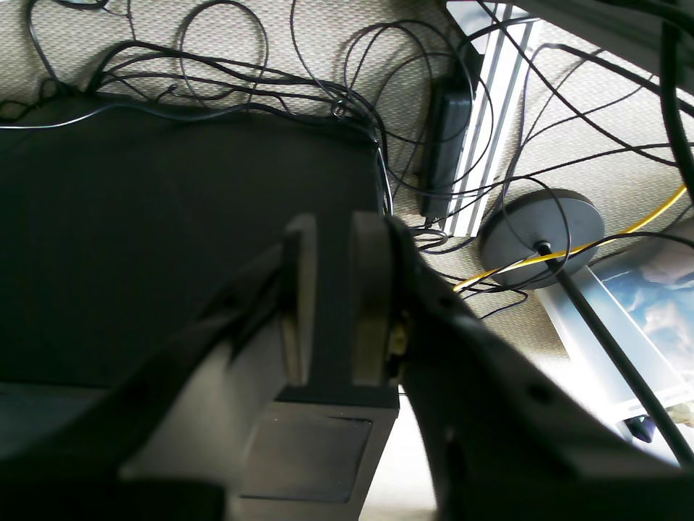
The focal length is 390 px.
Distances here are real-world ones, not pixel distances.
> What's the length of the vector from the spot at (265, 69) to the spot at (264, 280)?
about 54.6 cm
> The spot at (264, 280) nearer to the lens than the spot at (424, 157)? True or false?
true
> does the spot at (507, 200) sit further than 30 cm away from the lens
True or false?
true
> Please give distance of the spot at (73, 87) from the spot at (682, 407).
about 106.8 cm
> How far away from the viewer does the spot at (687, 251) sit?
about 65.6 cm
